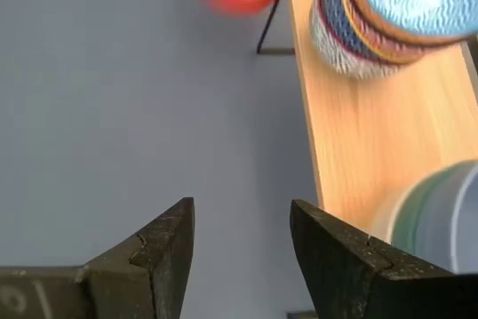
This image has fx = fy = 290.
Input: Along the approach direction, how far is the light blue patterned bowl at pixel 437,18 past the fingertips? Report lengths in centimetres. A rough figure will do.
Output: 13 centimetres
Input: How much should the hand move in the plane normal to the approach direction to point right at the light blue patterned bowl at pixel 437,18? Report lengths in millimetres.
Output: Right 150 millimetres / up 81 millimetres
